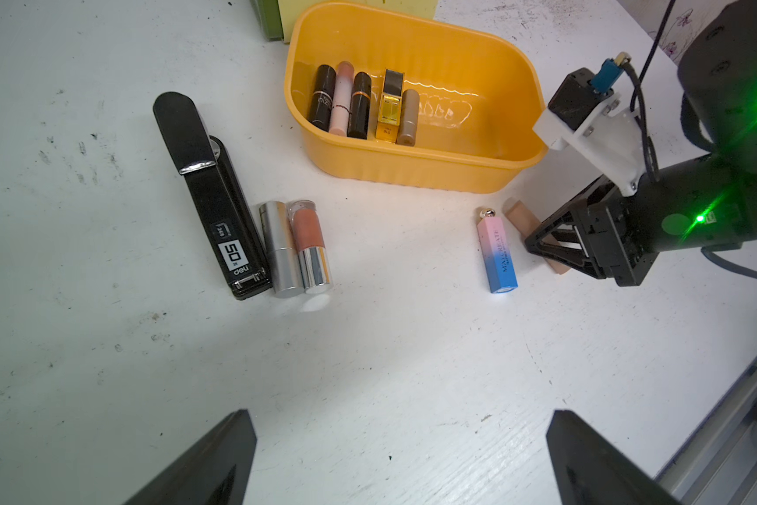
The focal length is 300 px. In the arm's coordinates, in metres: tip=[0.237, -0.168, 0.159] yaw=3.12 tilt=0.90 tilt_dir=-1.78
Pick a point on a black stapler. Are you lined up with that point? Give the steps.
Black stapler: pixel (209, 195)
Going straight down, the gripper lands at: (368, 408)
Offset right in the picture ≈ -0.126 m
Offset up in the picture ≈ 0.133 m
Picture right, in the arm's axes = (cos(yaw), sin(yaw)) = (cos(3.12), sin(3.12)) = (-1.000, 0.022)
Picture up, in the arm's axes = (-sin(yaw), cos(yaw)) = (-0.022, -1.000)
Move = offset right × picture right + offset up × picture up = -0.126 × (-1.000, 0.022) + 0.133 × (-0.022, -1.000) = (0.123, -0.136) m
Target = tip + move = (0.237, -0.168) + (0.123, -0.136) = (0.360, -0.304) m
Distance to move = √(0.123² + (-0.136)²) = 0.183 m
Lined up (within 0.02 m)? 0.183 ≥ 0.02, so no
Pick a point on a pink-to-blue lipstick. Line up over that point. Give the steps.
Pink-to-blue lipstick: pixel (496, 247)
Going straight down, the gripper lands at: (368, 408)
Offset right in the picture ≈ 0.114 m
Offset up in the picture ≈ 0.130 m
Picture right, in the arm's axes = (cos(yaw), sin(yaw)) = (cos(3.12), sin(3.12)) = (-1.000, 0.022)
Picture up, in the arm's axes = (-sin(yaw), cos(yaw)) = (-0.022, -1.000)
Move = offset right × picture right + offset up × picture up = 0.114 × (-1.000, 0.022) + 0.130 × (-0.022, -1.000) = (-0.117, -0.127) m
Target = tip + move = (0.237, -0.168) + (-0.117, -0.127) = (0.120, -0.295) m
Distance to move = √((-0.117)² + (-0.127)²) = 0.173 m
Lined up to begin with (within 0.02 m)? 0.173 ≥ 0.02, so no
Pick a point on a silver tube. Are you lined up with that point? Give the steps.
Silver tube: pixel (280, 250)
Going straight down, the gripper lands at: (368, 408)
Offset right in the picture ≈ -0.078 m
Offset up in the picture ≈ 0.108 m
Picture right, in the arm's axes = (cos(yaw), sin(yaw)) = (cos(3.12), sin(3.12)) = (-1.000, 0.022)
Picture up, in the arm's axes = (-sin(yaw), cos(yaw)) = (-0.022, -1.000)
Move = offset right × picture right + offset up × picture up = -0.078 × (-1.000, 0.022) + 0.108 × (-0.022, -1.000) = (0.076, -0.110) m
Target = tip + move = (0.237, -0.168) + (0.076, -0.110) = (0.313, -0.278) m
Distance to move = √(0.076² + (-0.110)²) = 0.134 m
Lined up (within 0.02 m)? 0.134 ≥ 0.02, so no
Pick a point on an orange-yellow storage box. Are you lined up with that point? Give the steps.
Orange-yellow storage box: pixel (418, 175)
Going straight down, the gripper lands at: (368, 408)
Offset right in the picture ≈ 0.035 m
Offset up in the picture ≈ 0.189 m
Picture right, in the arm's axes = (cos(yaw), sin(yaw)) = (cos(3.12), sin(3.12)) = (-1.000, 0.022)
Picture up, in the arm's axes = (-sin(yaw), cos(yaw)) = (-0.022, -1.000)
Move = offset right × picture right + offset up × picture up = 0.035 × (-1.000, 0.022) + 0.189 × (-0.022, -1.000) = (-0.039, -0.188) m
Target = tip + move = (0.237, -0.168) + (-0.039, -0.188) = (0.198, -0.356) m
Distance to move = √((-0.039)² + (-0.188)²) = 0.192 m
Lined up (within 0.02 m)? 0.192 ≥ 0.02, so no
